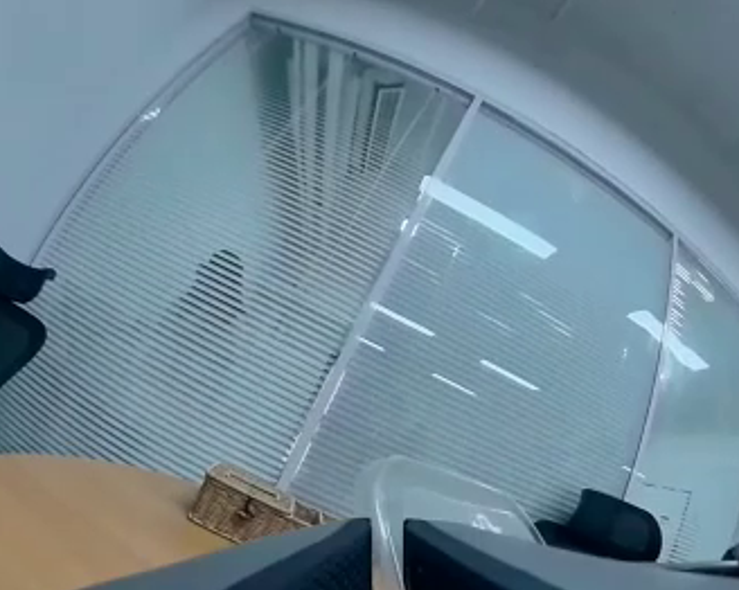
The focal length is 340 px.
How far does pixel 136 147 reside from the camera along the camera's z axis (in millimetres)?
1115

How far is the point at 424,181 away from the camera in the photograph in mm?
1195

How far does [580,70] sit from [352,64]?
128.6 centimetres

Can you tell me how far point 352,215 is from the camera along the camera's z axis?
111.4cm

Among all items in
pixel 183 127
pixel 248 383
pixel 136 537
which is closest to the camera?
pixel 136 537

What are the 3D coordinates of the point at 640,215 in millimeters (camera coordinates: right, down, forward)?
(1264, -426, 1354)

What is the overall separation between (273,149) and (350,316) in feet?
2.167

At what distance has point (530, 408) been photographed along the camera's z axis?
0.981m

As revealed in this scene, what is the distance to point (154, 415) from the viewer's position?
2.728ft

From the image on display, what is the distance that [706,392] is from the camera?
3.676 ft

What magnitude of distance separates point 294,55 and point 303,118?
40.7 centimetres

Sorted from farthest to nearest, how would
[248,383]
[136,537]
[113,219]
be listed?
[113,219]
[248,383]
[136,537]

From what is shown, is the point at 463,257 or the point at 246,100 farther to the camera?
the point at 246,100

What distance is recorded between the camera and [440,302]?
1.054m

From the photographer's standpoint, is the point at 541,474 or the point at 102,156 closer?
the point at 541,474

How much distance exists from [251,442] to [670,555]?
1.712m

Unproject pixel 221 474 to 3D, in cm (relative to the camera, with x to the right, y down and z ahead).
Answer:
(-29.2, 33.7, 57.4)

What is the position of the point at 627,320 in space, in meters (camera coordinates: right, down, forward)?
(1.019, 0.070, 1.147)

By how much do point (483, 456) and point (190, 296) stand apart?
1.002 meters

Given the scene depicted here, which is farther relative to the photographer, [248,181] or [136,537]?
[248,181]

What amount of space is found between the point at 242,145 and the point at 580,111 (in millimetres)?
1581

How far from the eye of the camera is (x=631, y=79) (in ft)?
5.508

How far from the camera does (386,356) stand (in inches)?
38.54
